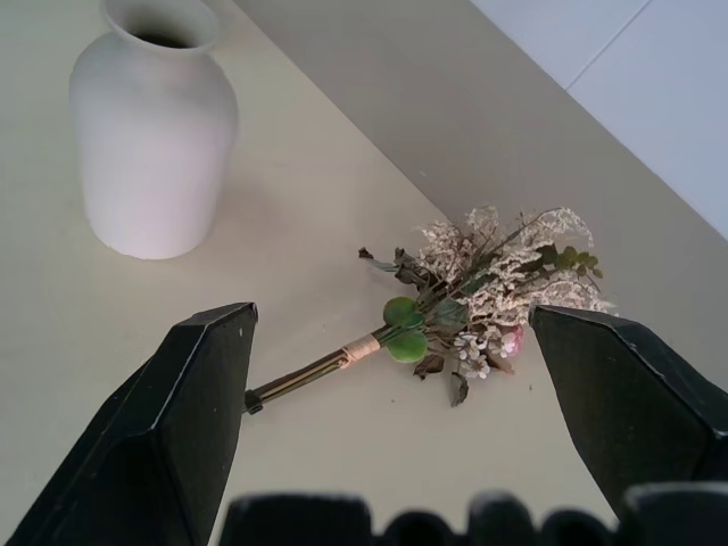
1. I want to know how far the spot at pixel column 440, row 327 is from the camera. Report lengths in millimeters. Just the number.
294
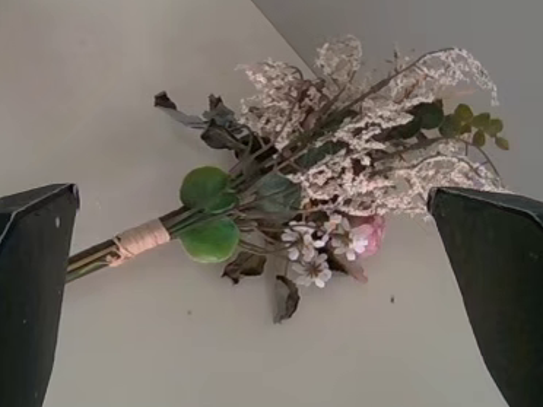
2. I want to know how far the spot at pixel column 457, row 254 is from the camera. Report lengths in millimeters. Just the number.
102
